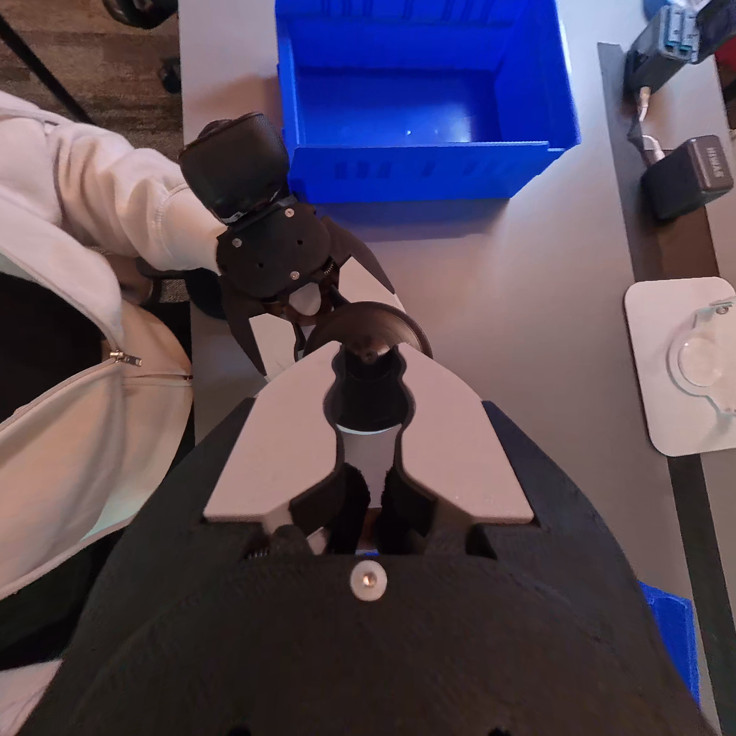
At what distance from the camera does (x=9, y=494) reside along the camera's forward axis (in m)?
0.202

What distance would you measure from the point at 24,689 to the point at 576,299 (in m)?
0.611

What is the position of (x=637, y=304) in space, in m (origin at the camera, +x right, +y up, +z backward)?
(0.352, 0.083, -0.404)

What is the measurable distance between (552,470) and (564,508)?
1.1 centimetres

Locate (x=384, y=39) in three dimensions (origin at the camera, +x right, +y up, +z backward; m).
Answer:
(0.020, 0.396, -0.372)

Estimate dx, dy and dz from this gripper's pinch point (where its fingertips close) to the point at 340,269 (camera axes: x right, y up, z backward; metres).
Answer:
(-0.018, 0.061, -0.073)

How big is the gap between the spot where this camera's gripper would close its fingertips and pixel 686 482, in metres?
0.495

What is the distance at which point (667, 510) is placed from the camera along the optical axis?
382 millimetres

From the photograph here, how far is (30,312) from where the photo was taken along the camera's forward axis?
0.227 meters

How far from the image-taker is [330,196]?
363 mm

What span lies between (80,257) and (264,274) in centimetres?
16.8

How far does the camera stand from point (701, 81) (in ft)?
1.498

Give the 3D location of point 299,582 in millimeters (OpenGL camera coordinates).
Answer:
(-11, -35, -50)

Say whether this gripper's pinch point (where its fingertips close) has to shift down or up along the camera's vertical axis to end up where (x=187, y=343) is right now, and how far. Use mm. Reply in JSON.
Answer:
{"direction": "up", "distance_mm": 23}

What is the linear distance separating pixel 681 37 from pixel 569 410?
0.496 metres

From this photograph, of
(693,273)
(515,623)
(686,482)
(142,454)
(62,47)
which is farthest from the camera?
(62,47)

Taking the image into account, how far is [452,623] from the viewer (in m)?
0.045

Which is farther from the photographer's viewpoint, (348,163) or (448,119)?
(448,119)

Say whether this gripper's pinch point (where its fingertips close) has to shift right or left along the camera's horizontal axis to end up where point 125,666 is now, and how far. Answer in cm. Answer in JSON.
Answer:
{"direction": "left", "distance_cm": 3.0}

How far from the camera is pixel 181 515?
0.063m

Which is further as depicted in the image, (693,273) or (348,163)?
(693,273)

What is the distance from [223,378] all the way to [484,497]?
0.333 m

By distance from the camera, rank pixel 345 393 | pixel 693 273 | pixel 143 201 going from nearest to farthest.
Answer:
pixel 345 393 → pixel 143 201 → pixel 693 273

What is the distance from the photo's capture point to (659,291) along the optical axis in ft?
1.342

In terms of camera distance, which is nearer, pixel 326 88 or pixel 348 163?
pixel 348 163

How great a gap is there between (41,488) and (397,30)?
56.9 cm

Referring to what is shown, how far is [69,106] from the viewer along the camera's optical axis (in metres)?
0.730
